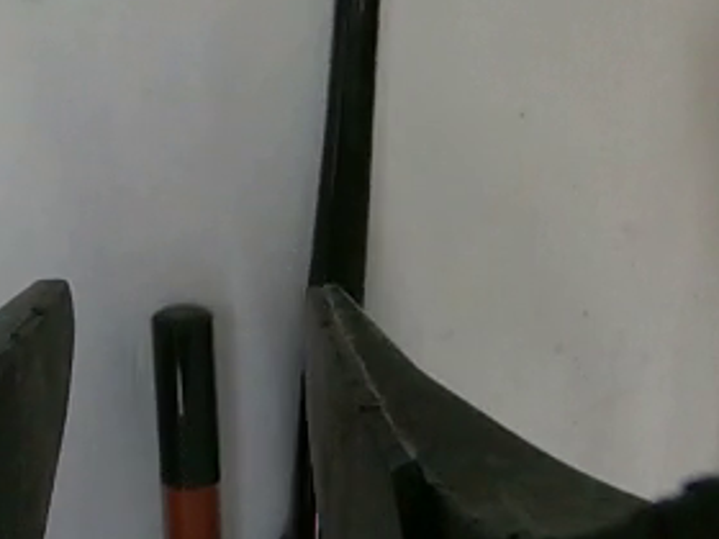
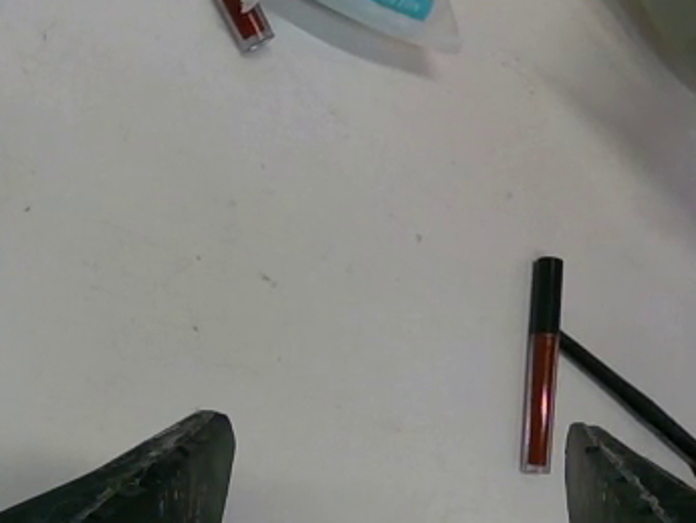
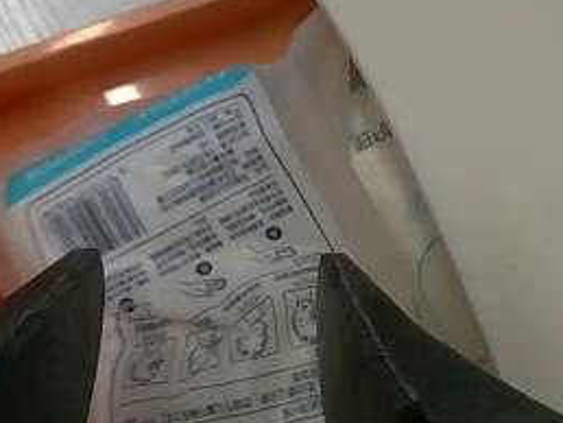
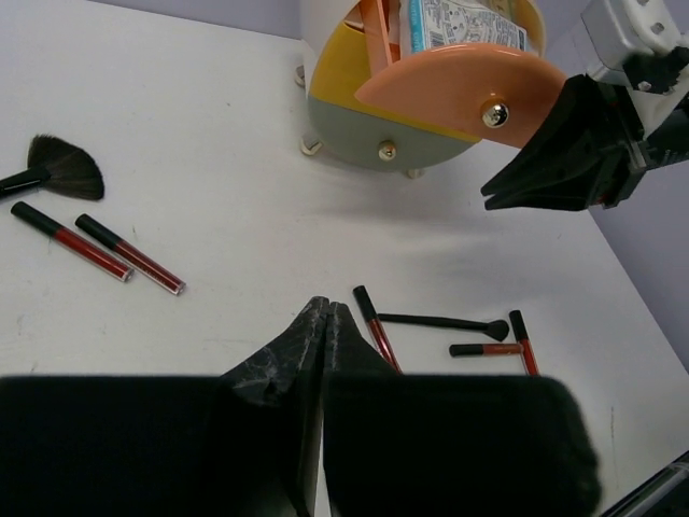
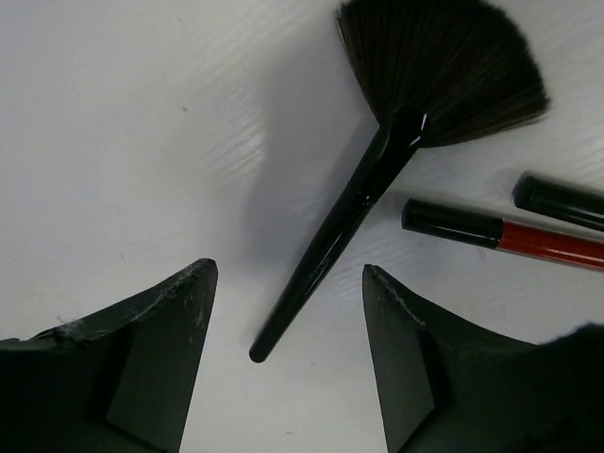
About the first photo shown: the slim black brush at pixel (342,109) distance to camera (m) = 0.203
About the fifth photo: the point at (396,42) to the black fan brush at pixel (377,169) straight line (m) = 0.046
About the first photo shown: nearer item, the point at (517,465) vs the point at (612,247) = point at (517,465)
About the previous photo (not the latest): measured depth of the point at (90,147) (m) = 0.397
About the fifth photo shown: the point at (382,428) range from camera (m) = 0.228
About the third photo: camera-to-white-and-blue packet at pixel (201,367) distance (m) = 0.161
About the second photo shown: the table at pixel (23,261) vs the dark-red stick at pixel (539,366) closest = table
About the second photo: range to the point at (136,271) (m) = 0.271
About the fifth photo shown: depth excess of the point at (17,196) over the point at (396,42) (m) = 0.059
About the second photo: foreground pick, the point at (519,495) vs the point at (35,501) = point at (35,501)
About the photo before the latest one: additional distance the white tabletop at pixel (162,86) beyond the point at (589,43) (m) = 0.237
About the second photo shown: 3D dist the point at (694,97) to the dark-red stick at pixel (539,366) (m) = 0.240
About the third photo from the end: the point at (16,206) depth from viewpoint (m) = 0.170
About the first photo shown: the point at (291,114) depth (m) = 0.205
